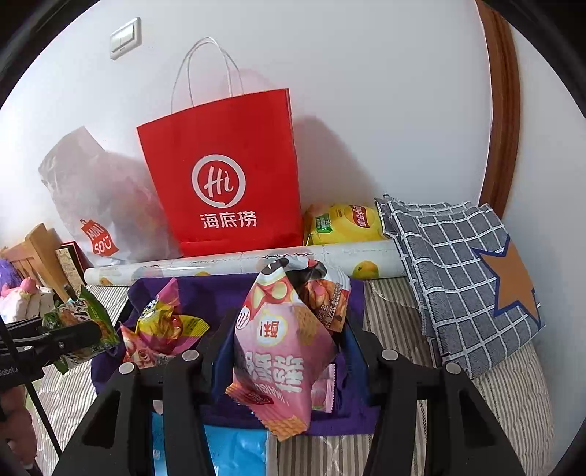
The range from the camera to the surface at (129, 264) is 0.353 m.
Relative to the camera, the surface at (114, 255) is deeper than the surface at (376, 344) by 0.266 m.
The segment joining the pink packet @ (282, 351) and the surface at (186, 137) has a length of 0.301 m.
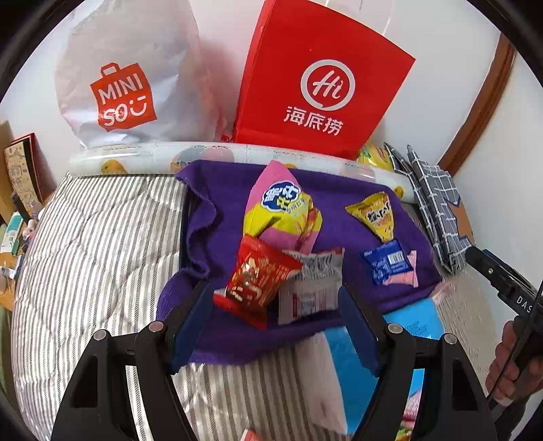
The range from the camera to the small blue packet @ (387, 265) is 0.229 m.
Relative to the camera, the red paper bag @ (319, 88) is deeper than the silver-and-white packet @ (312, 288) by 0.067 m.
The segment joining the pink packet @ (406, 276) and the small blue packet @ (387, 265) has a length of 0.044 m.
